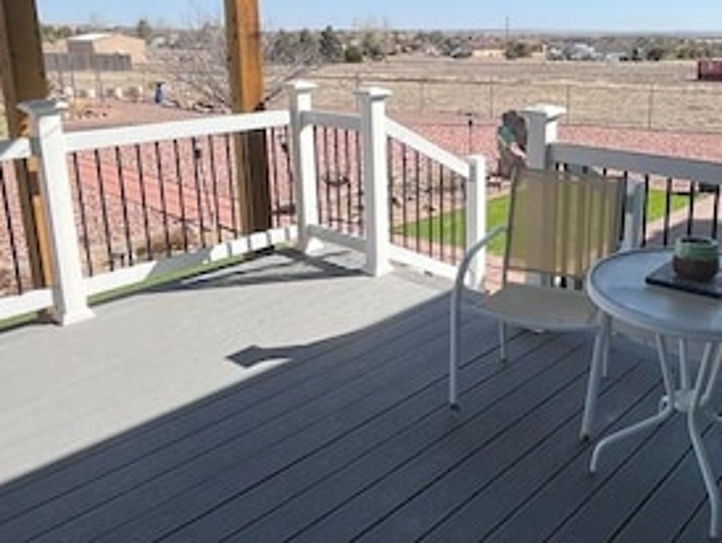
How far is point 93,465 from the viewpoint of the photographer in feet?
8.21

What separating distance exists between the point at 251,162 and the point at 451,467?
2755 mm

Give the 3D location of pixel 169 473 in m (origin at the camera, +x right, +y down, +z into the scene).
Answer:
(-0.57, 0.62, 2.42)

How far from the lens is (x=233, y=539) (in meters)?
2.08

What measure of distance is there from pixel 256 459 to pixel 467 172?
2.38 m

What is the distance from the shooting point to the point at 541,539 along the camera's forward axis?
191 centimetres

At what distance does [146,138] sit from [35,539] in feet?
7.05

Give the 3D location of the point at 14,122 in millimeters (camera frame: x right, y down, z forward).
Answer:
(-1693, -799, 3741)

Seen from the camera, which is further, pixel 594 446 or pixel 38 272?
pixel 38 272

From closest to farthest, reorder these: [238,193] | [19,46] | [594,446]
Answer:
[594,446], [19,46], [238,193]

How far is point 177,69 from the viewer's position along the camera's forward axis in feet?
52.4

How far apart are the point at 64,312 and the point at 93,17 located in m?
35.3

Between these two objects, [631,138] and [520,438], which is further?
[631,138]

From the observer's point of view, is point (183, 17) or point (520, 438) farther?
point (183, 17)

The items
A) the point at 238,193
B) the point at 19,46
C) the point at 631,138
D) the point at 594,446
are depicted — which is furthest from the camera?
the point at 631,138

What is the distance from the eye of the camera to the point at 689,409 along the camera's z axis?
6.44 ft

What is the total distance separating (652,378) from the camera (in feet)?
8.74

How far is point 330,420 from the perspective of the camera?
2.63 metres

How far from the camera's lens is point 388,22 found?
31.6 metres

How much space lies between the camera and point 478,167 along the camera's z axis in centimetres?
418

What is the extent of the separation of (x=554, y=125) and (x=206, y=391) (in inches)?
72.5

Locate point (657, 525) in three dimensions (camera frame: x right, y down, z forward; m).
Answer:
(0.87, 0.72, 1.89)

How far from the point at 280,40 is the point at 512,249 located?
615 inches
